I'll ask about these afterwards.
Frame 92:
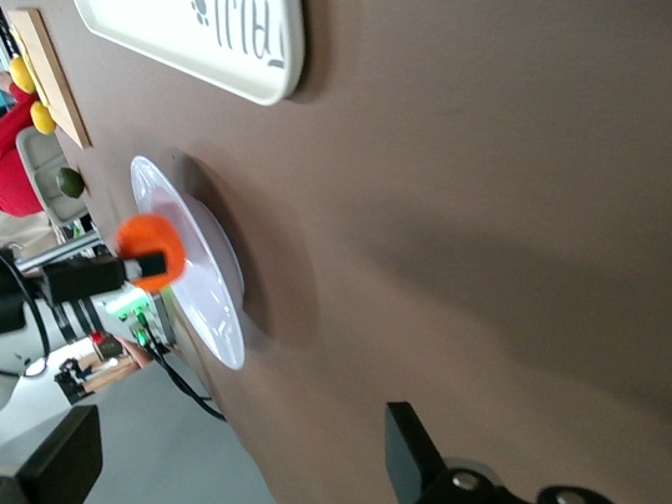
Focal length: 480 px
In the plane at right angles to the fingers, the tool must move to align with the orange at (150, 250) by 104 millimeters to the left and 11 millimeters up.
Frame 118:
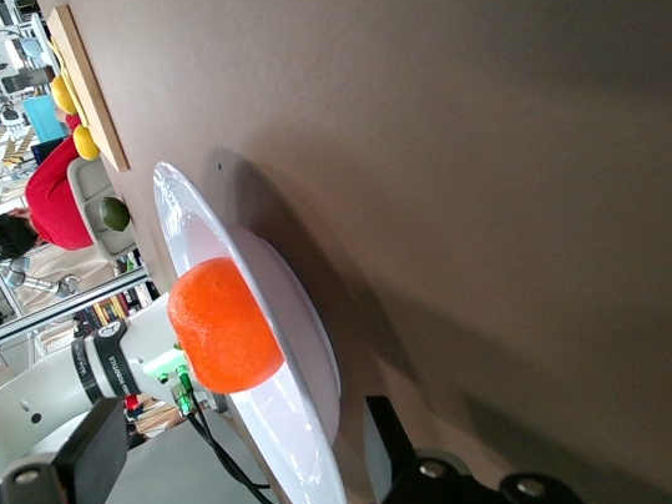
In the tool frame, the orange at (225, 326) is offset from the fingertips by 13 millimeters to the left, 7 millimeters up and 71 millimeters forward.
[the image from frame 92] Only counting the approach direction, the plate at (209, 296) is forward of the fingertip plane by 342 millimeters.
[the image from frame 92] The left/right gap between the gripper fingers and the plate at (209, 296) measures 57 millimeters to the left.
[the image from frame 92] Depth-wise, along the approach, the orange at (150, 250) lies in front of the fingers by 291 millimeters.
